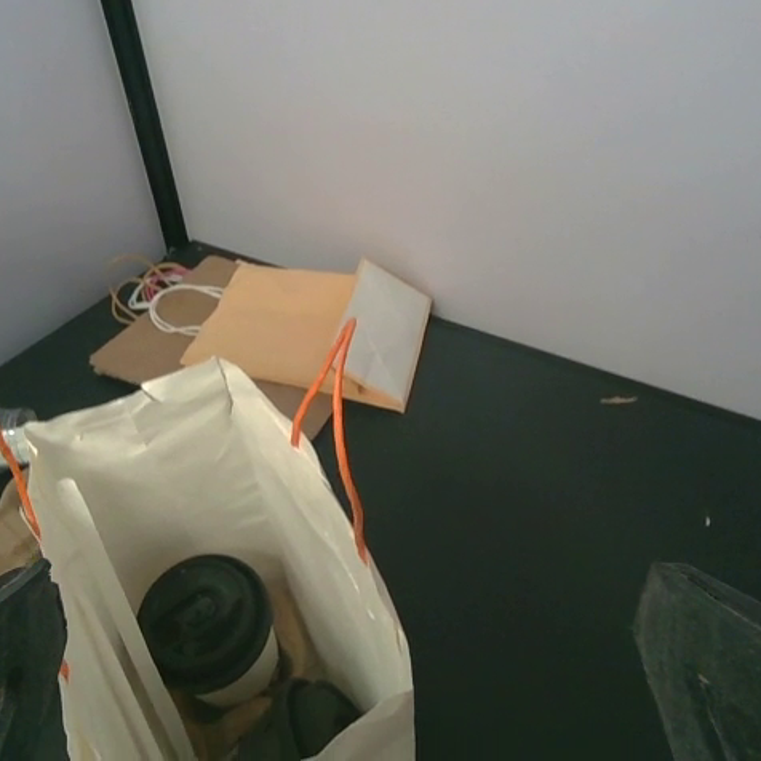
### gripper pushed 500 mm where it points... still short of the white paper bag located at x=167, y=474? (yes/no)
No

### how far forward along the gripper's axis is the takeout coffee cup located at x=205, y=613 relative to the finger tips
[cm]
21.8 cm

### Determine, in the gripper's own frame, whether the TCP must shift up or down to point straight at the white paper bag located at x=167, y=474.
Down

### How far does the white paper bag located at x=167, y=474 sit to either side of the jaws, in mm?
109 mm to the left

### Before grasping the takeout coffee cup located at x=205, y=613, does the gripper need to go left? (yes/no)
Yes

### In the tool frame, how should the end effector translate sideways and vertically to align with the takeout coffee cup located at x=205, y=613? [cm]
8.7 cm to the left, 23.4 cm down

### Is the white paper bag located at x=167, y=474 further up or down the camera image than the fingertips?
Up

